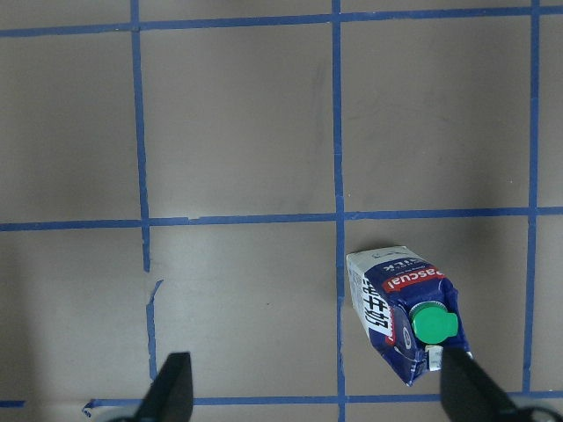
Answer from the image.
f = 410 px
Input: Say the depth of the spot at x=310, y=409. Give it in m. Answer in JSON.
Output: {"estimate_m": 0.537}
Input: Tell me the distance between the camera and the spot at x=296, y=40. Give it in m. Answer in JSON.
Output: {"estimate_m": 0.490}
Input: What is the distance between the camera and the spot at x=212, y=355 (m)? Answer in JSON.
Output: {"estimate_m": 0.533}
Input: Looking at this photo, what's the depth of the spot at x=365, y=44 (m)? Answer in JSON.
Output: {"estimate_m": 0.489}
